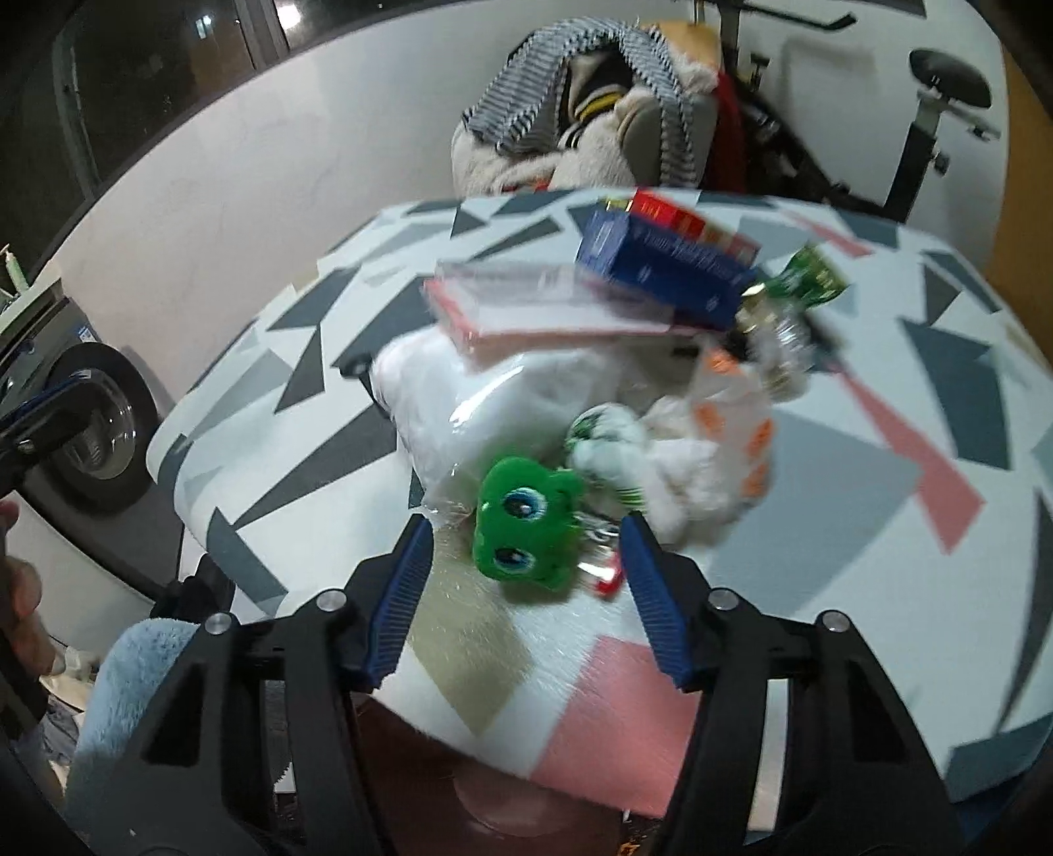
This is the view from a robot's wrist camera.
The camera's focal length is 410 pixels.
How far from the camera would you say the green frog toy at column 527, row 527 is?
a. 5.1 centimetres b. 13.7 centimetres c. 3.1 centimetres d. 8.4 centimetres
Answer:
b
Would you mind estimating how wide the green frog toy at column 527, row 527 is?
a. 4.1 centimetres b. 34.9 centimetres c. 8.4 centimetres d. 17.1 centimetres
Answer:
a
